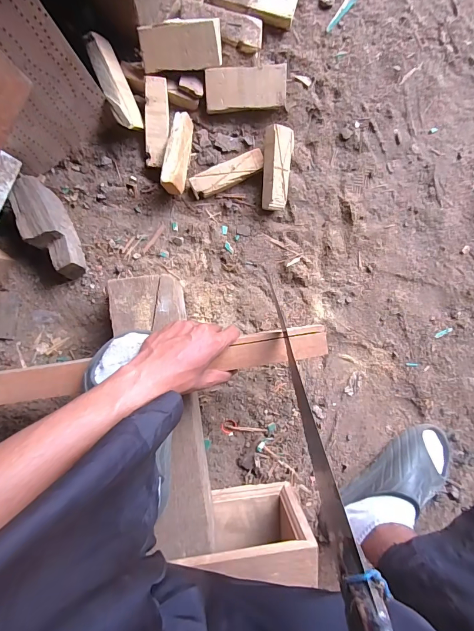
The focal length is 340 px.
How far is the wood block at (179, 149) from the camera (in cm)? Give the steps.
Endpoints: (185, 112), (170, 194)
Actual size ≈ 13.4 cm
Size in pixels = √((185 - 170)² + (194 - 112)²) = 83 px
Distance = focal length × actual size / size in pixels = 340 × 13.4 / 83 = 54.9 cm
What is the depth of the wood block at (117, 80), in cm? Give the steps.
Endpoints: (90, 32), (133, 129)
Actual size ≈ 15.6 cm
Size in pixels = √((133 - 90)² + (129 - 32)²) = 106 px
Distance = focal length × actual size / size in pixels = 340 × 15.6 / 106 = 50.0 cm
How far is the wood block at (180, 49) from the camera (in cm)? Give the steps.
Endpoints: (140, 48), (221, 42)
Actual size ≈ 12.1 cm
Size in pixels = √((221 - 140)² + (48 - 42)²) = 81 px
Distance = focal length × actual size / size in pixels = 340 × 12.1 / 81 = 50.8 cm
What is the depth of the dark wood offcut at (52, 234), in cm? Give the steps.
Endpoints: (21, 174), (74, 280)
Actual size ≈ 18.2 cm
Size in pixels = √((74 - 21)² + (280 - 174)²) = 119 px
Distance = focal length × actual size / size in pixels = 340 × 18.2 / 119 = 52.0 cm
